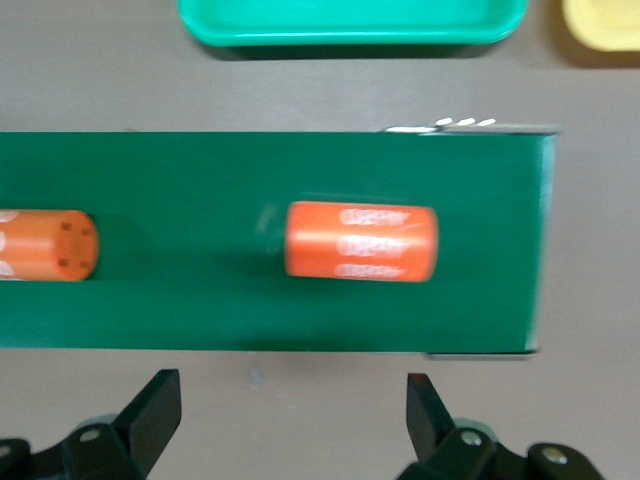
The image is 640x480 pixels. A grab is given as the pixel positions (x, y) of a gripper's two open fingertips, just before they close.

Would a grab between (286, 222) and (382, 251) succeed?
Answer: No

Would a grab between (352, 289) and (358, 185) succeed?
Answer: Yes

